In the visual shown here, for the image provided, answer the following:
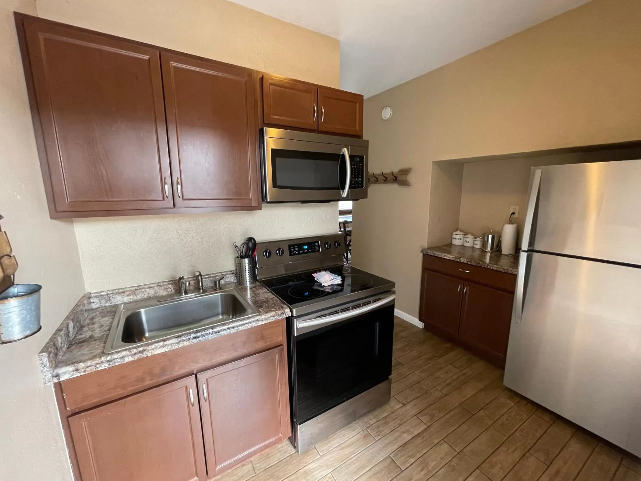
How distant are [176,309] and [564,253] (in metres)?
2.35

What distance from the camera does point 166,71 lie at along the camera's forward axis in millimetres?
1254

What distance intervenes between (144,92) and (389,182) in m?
2.46

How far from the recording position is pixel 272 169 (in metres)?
1.52

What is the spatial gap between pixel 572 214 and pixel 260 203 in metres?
1.84

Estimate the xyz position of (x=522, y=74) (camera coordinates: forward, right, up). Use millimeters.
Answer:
(1949, 1501, 1232)

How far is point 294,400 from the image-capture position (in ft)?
4.87

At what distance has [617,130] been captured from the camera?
1568 millimetres

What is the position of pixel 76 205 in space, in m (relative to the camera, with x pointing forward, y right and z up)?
(1.17, -1.08, 0.16)

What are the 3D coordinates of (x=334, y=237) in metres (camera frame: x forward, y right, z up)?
(2.13, 0.11, 0.02)

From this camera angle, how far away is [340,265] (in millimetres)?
2118

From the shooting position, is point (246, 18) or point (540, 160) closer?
point (246, 18)

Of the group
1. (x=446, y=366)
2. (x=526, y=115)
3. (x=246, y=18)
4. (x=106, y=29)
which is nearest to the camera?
(x=106, y=29)

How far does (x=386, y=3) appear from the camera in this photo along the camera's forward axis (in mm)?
1631

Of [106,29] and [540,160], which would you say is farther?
[540,160]

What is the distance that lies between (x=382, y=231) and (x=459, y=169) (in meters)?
1.09

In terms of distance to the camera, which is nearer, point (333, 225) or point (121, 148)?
point (121, 148)

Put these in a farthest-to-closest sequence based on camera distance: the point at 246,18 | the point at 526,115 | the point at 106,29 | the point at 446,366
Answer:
1. the point at 446,366
2. the point at 526,115
3. the point at 246,18
4. the point at 106,29

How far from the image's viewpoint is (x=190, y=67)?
1.30 m

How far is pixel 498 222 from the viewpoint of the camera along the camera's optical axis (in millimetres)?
2648

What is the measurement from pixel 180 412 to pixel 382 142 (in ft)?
10.2

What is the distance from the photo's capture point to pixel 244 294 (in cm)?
162

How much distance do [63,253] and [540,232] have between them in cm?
264
